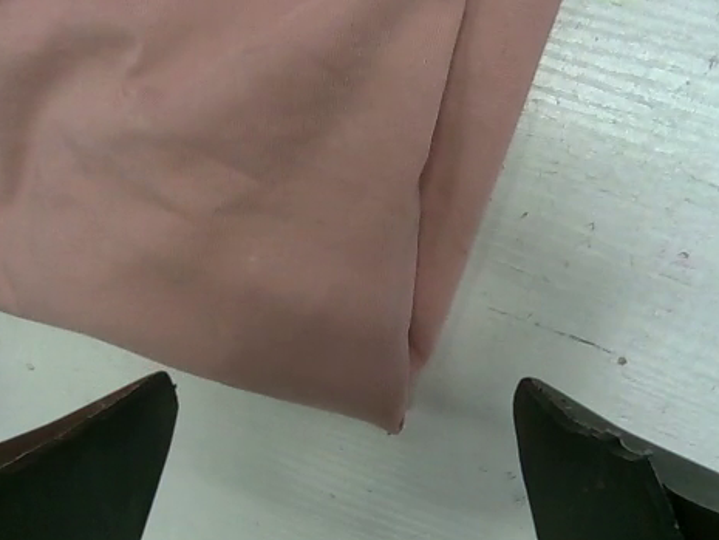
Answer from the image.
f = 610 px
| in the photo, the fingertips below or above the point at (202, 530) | Above |
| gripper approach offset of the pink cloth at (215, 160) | 6.2 centimeters |
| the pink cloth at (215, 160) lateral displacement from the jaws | Left by 3.7 centimeters |
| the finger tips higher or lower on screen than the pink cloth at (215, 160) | Lower |
